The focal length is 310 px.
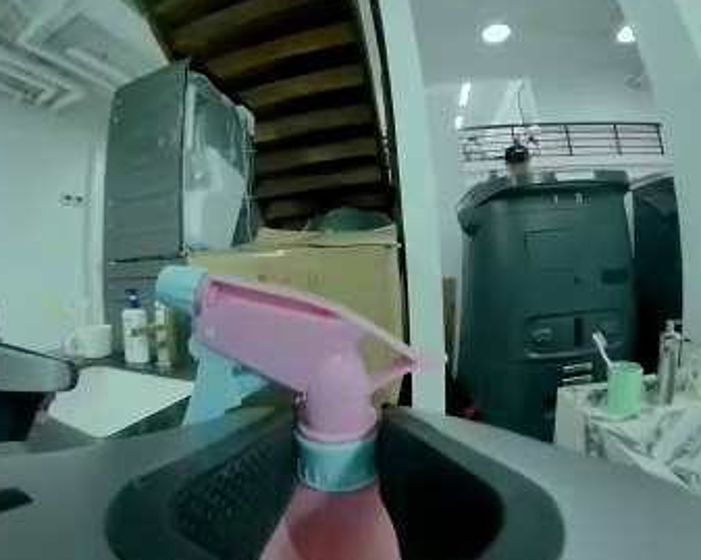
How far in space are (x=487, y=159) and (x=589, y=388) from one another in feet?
11.157

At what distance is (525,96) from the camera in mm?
2882

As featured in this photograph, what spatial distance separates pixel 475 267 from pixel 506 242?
16.1 centimetres

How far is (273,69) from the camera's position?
176.0cm

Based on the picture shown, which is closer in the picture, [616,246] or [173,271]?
[173,271]

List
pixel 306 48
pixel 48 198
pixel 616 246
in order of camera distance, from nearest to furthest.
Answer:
1. pixel 616 246
2. pixel 306 48
3. pixel 48 198

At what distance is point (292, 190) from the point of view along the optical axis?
2.698 metres

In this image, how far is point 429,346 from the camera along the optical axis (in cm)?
84.4

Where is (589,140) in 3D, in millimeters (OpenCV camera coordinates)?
(2959, -1641, 3108)

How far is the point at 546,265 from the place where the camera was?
0.875m

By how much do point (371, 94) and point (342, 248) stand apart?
1.668m

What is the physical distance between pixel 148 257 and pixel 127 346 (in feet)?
1.648

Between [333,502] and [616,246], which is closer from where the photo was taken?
[333,502]

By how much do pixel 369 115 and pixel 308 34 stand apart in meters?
0.688

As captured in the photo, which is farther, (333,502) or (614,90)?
(614,90)

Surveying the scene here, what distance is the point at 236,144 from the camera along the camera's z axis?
4.628ft

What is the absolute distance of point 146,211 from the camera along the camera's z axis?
1106 millimetres

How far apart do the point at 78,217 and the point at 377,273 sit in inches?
113.70

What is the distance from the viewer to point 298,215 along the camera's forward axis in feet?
9.580

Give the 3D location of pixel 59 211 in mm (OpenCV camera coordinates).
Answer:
(-2397, -512, 1978)

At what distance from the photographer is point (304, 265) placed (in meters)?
0.681

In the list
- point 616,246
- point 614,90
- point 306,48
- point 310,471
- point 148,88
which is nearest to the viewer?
point 310,471

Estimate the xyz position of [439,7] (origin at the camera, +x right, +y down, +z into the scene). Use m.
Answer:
(0.935, -2.728, 2.454)
